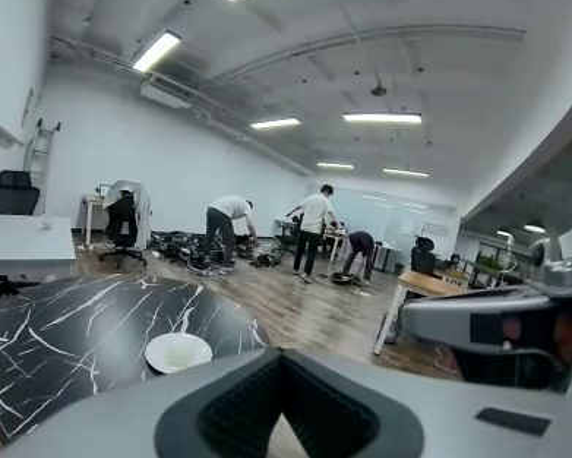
Let me know the depth of the point at column 288, row 190. No need to be exact. Tell me briefly. 7.0 meters or so.
Depth of the point at column 315, row 245 from the viewer? No need to be exact. Tell me briefly. Somewhere near 3.8 meters.
Depth ordering question: the plate seen at column 179, row 351 in front of the point at column 283, row 265 relative to the camera? yes
Report the depth value at the point at column 470, row 242. No need to be exact. Tell me briefly. Roughly 5.0 meters.
Would you say the point at column 310, row 155 lies more than 10 meters from where the camera is? no
Compute the depth of the point at column 132, row 82 in camera coordinates. No need to be exact. Tell me briefly. Depth: 3.3 meters.
